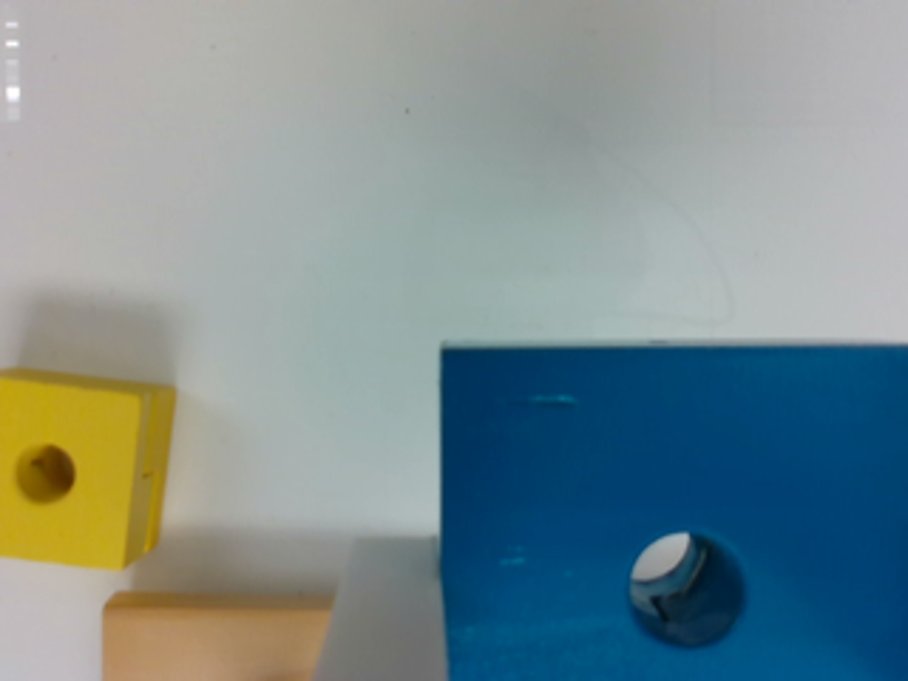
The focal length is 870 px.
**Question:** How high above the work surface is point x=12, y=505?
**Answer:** Its height is 26 mm.

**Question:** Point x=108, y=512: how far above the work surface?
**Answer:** Its height is 27 mm.

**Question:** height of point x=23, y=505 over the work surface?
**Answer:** Its height is 27 mm.

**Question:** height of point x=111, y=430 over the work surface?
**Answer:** Its height is 28 mm.

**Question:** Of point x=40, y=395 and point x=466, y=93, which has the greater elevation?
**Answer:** Point x=40, y=395 is higher.

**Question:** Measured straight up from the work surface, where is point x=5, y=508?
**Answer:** It's 26 mm up.

